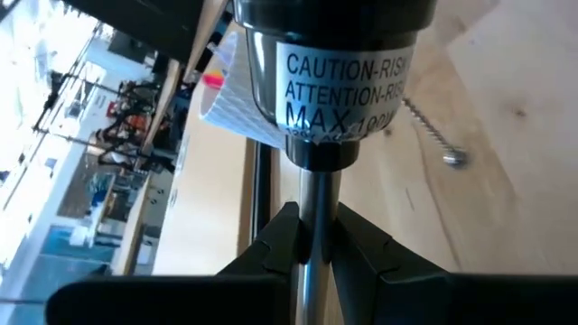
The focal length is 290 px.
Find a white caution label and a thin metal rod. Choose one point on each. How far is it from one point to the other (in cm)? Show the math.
White caution label: at (340, 86), depth ≈ 6.5 cm
Thin metal rod: at (320, 183), depth ≈ 8.3 cm
Gap across the image ≈ 2.3 cm
Depth gap = 8.3 - 6.5 = 1.8 cm
Straight-line distance = √(gap across the image² + depth gap²) = √(2.3² + 1.8²) = 2.9 cm
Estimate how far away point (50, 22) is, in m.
3.907
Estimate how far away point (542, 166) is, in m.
0.159
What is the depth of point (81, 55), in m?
4.031
